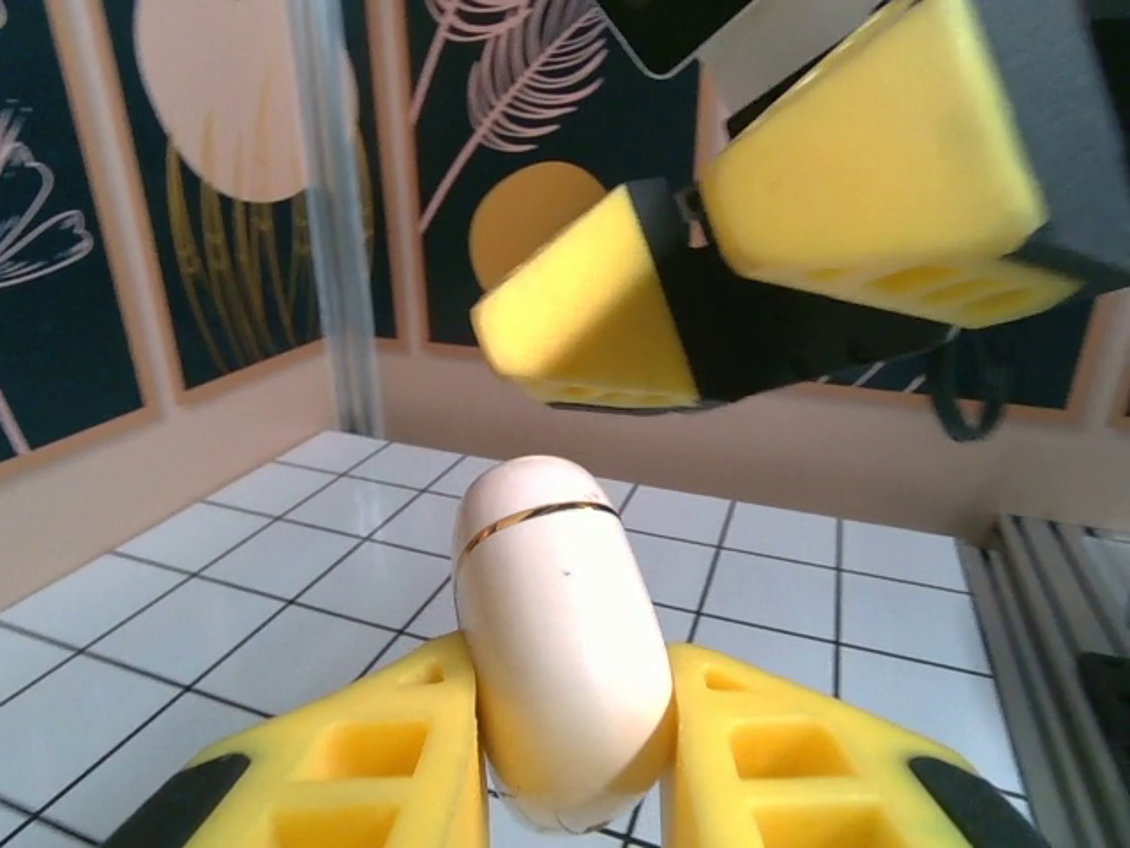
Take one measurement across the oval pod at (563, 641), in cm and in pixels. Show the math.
Real span ≈ 2.1 cm
Endpoints: (473, 661), (658, 622)
Span in pixels = sqrt((658 - 473)^2 + (661 - 622)^2) = 189 px
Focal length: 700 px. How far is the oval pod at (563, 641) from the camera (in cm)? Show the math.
Distance = focal length * real span / span in pixels = 700 * 2.1 / 189 = 7.8 cm
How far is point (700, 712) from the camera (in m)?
0.07
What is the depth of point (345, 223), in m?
0.80
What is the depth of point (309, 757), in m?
0.06
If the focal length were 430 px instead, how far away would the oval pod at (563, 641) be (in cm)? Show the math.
Distance = focal length * real span / span in pixels = 430 * 2.1 / 189 = 4.8 cm
